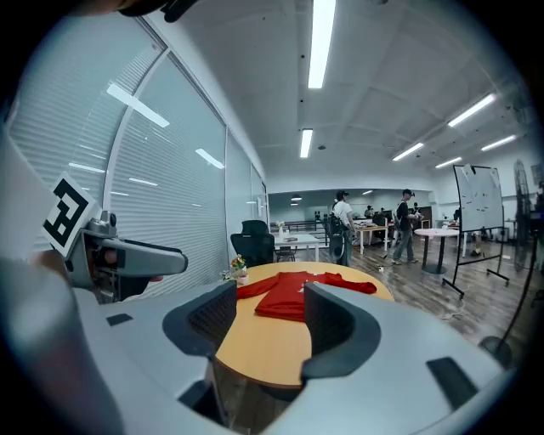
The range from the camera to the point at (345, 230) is 2.05 meters.
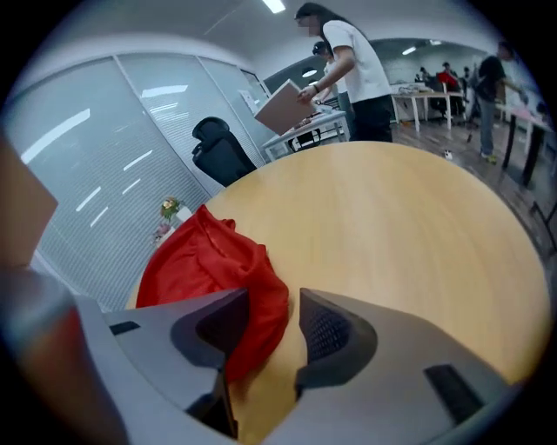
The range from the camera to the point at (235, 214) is 0.32 meters.
